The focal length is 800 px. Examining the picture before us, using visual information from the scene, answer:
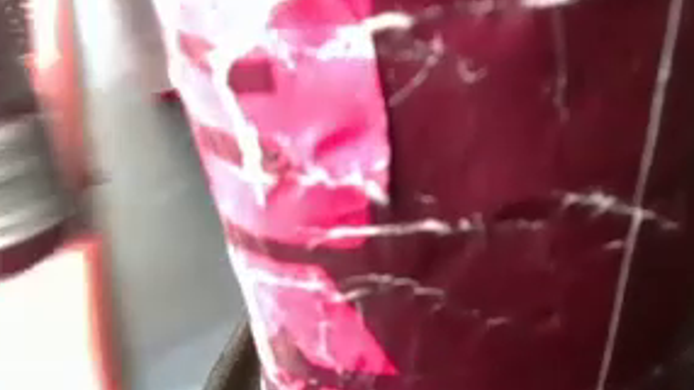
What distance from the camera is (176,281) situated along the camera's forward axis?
0.331 m

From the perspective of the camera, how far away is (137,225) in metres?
0.362

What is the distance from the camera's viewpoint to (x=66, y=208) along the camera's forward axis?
23.8cm

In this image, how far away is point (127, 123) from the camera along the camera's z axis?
42.5cm

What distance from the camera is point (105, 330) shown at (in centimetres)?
31.4

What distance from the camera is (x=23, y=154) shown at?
0.221 m

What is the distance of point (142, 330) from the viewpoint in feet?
1.027

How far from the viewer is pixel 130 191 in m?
0.381
